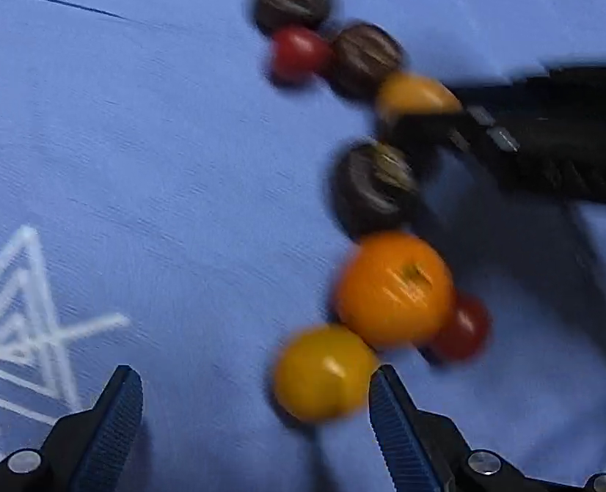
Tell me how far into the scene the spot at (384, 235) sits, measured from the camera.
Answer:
It's roughly 7.1 inches from the lens.
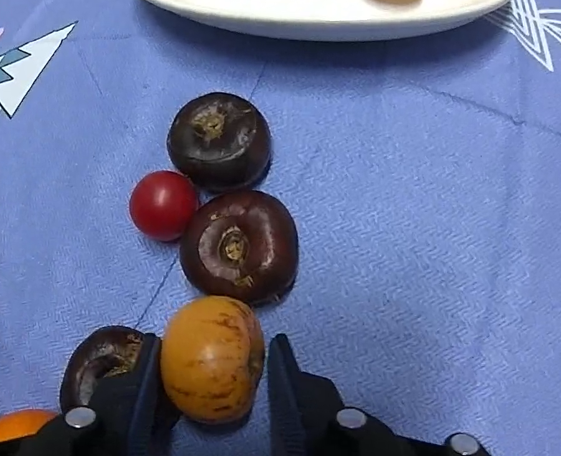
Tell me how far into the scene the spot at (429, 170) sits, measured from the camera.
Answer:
It's roughly 5.9 inches from the lens.
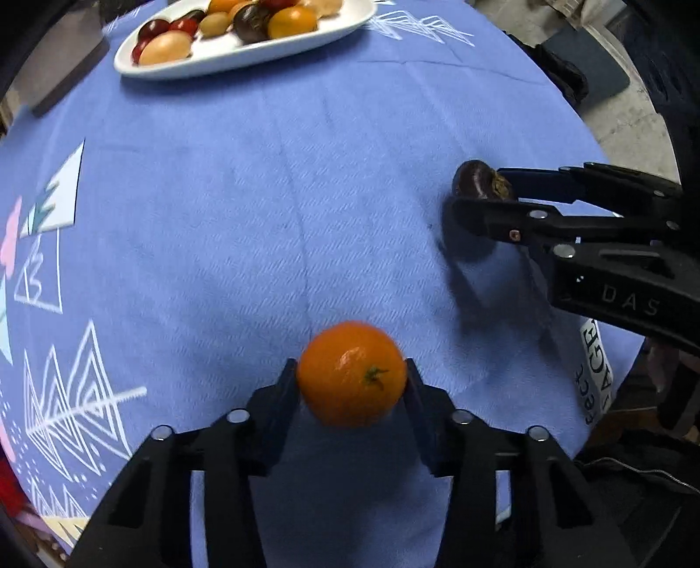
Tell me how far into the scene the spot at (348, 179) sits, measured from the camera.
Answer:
It's roughly 5.6 inches from the lens.
